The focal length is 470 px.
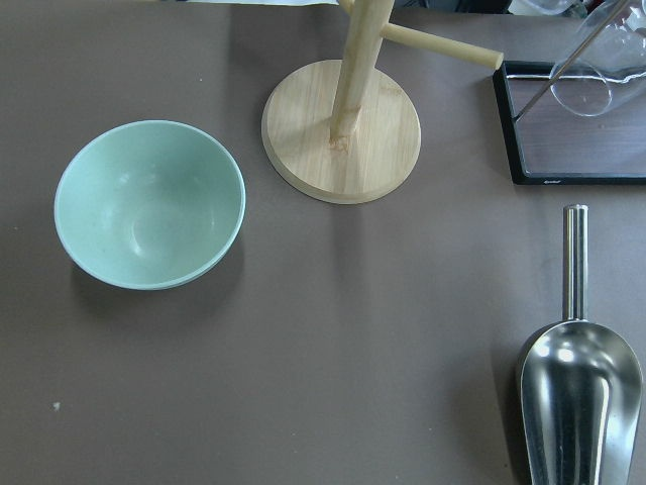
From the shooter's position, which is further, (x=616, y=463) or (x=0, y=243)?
(x=0, y=243)

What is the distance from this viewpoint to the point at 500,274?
41.2 cm

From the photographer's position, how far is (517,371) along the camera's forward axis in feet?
1.15

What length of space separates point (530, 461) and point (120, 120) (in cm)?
43.6

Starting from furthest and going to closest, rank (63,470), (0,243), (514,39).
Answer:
(514,39) → (0,243) → (63,470)

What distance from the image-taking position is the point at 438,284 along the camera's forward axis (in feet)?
1.32

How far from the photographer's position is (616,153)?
18.20 inches

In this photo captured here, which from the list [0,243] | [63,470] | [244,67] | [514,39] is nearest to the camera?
[63,470]

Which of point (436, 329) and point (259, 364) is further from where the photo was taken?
point (436, 329)

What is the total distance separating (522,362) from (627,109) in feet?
1.02

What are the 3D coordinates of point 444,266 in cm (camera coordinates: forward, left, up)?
(40.8, -10.5, -2.2)

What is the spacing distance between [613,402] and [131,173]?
16.29 inches

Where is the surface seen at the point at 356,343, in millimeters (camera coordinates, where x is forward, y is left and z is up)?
(378, -26, -83)

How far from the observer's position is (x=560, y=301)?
409 millimetres

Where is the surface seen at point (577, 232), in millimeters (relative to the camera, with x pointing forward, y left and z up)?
(372, -202, 6)

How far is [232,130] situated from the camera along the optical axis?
16.88 inches

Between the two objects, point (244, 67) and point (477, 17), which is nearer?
point (244, 67)

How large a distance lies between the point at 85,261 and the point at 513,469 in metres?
0.35

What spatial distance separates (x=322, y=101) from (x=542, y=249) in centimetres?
24.3

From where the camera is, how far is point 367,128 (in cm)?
43.2

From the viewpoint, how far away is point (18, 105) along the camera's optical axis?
0.41m

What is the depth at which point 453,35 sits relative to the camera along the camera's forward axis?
49.6 centimetres

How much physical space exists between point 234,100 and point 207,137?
9.6cm
